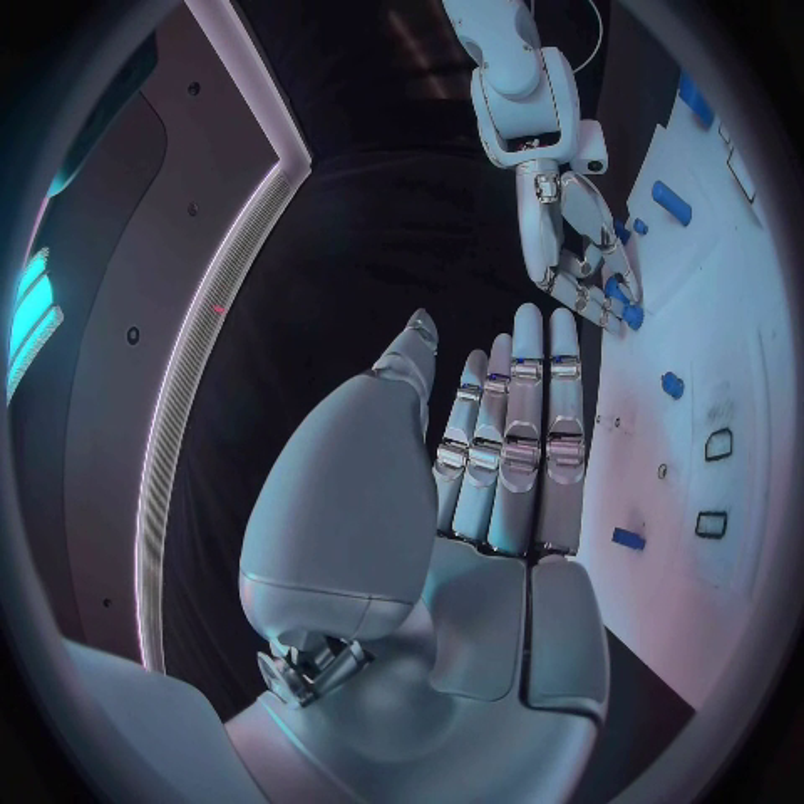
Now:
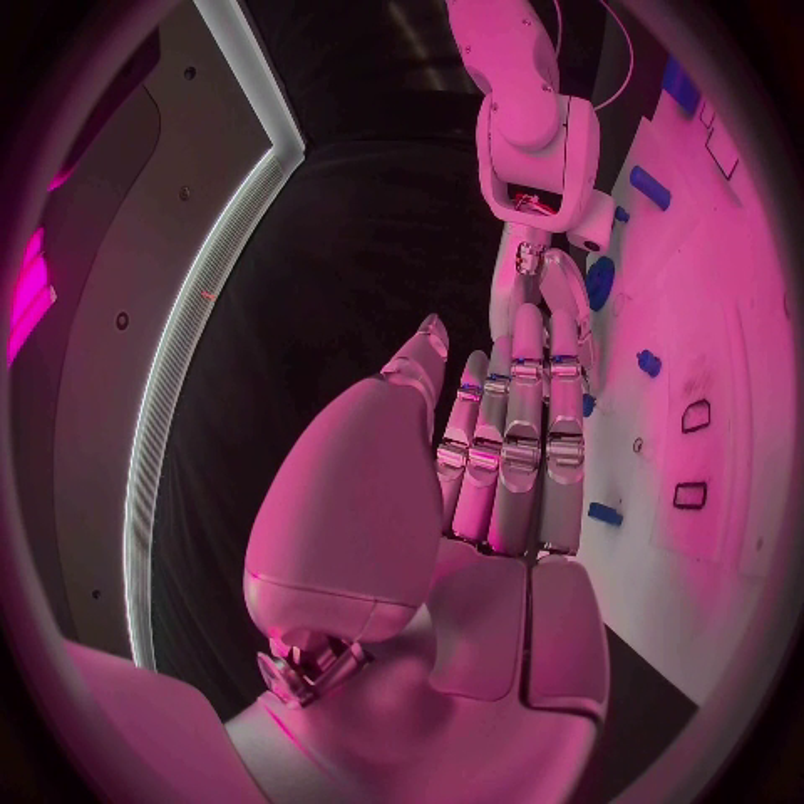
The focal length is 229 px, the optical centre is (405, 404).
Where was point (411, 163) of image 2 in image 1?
[418, 171]
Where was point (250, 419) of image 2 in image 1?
[262, 433]
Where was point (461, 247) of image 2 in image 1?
[471, 255]
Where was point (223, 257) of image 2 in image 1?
[233, 271]
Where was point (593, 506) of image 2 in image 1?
[617, 531]
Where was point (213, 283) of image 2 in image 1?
[223, 298]
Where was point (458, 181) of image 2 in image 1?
[466, 188]
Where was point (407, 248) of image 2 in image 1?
[417, 258]
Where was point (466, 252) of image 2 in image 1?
[477, 260]
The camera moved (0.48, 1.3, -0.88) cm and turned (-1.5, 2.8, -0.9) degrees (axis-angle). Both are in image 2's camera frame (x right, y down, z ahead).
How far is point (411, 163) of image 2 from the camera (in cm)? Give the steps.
Match in image 1: (418, 171)
Lens distortion: small
With the camera's turn undone = (418, 171) rotated by (1.5, -2.8, 0.9) degrees = (411, 159)
Parallax in y = 159 - 163 = -4 px, too small to triangulate
Estimated depth ~ 77.1 cm
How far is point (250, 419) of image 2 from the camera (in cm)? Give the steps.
Match in image 1: (262, 433)
Lens distortion: too large to triangulate
Estimated depth ~ 73.1 cm
